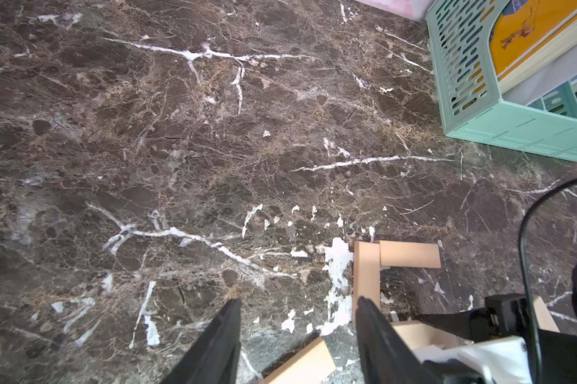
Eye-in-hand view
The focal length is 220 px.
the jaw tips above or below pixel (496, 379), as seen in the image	Above
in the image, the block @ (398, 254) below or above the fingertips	Above
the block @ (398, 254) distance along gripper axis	150 mm
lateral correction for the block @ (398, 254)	Right
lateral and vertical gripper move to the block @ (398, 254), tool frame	124 mm to the right and 110 mm down
